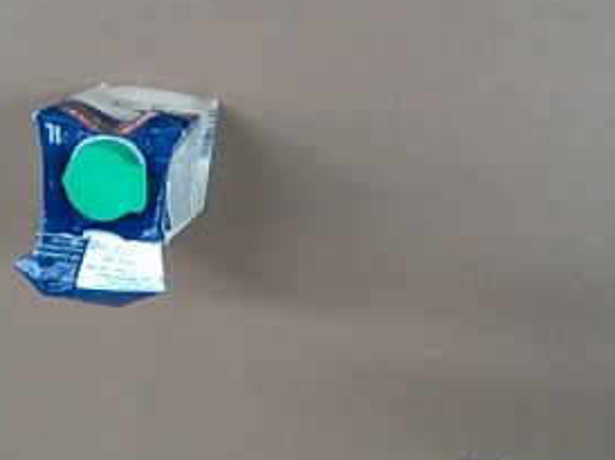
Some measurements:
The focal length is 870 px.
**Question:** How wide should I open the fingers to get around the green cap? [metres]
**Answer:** approximately 0.034 m

